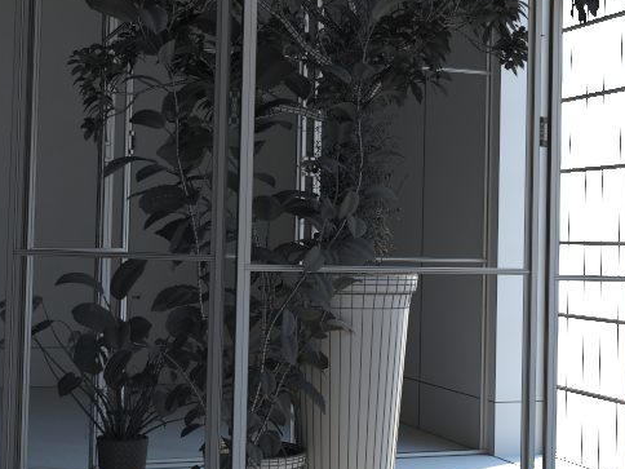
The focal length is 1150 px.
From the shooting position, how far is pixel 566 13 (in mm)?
6779

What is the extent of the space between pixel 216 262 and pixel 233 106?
52cm

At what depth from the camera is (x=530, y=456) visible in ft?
13.5

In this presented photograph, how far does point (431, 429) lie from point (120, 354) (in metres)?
3.81

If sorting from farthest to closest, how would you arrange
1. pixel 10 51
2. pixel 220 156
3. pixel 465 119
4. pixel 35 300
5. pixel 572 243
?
1. pixel 10 51
2. pixel 465 119
3. pixel 572 243
4. pixel 35 300
5. pixel 220 156

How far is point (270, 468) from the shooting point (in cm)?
456

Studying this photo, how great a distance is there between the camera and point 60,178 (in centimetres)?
932

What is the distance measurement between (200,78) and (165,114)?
938mm

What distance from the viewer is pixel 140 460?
481cm

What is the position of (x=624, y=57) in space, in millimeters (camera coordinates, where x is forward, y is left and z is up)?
(6241, -1697, 964)

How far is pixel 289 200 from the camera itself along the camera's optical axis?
4.69 metres

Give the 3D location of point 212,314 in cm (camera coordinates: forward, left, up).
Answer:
(376, 33, -26)

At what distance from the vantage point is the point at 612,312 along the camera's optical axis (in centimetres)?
630

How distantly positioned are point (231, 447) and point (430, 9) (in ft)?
6.05

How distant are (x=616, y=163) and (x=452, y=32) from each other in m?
1.58

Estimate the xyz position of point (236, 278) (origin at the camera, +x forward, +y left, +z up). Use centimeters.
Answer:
(374, 25, -14)

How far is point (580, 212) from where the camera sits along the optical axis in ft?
21.7

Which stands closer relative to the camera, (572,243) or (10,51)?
(572,243)

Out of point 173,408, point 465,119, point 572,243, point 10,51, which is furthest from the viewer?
point 10,51

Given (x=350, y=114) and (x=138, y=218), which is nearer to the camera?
(x=350, y=114)

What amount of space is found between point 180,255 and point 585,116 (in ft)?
11.5

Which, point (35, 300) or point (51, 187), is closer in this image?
point (35, 300)

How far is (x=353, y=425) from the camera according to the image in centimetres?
471
